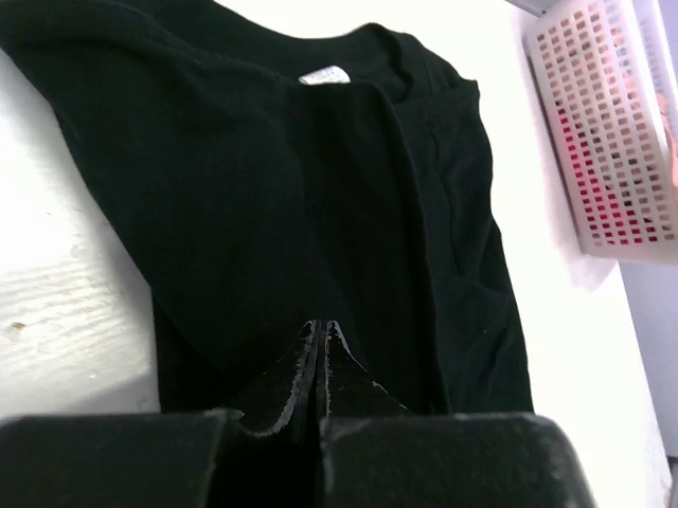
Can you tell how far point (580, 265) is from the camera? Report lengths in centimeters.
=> 48.1 centimeters
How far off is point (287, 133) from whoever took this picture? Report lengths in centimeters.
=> 18.2 centimeters
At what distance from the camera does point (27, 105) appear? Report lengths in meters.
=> 0.131 meters
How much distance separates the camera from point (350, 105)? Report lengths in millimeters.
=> 192 millimeters
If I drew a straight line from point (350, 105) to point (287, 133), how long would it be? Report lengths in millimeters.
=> 34 millimeters
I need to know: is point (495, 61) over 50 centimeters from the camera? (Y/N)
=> N
